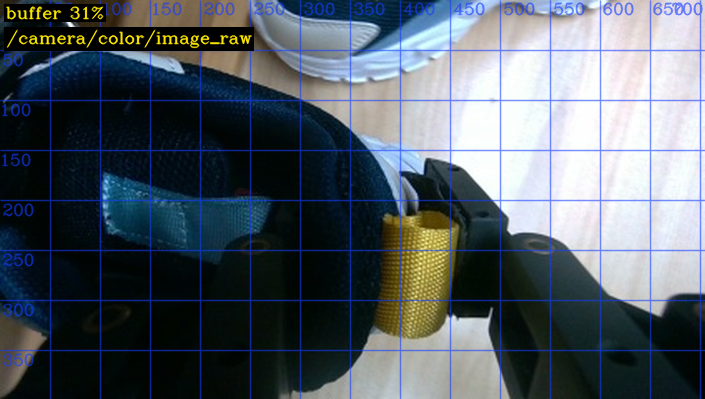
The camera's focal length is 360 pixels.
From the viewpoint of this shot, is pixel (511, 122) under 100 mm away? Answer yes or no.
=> No.
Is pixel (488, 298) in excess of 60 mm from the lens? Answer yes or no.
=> Yes.
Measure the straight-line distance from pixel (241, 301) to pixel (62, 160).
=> Around 70 mm.
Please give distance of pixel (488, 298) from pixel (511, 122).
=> Around 148 mm.
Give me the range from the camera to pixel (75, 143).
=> Around 92 mm.
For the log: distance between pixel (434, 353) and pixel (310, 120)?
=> Around 165 mm.
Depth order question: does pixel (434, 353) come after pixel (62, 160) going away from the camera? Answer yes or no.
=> Yes.
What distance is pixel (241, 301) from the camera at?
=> Around 61 mm.
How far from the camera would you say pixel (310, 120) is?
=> Around 90 mm.
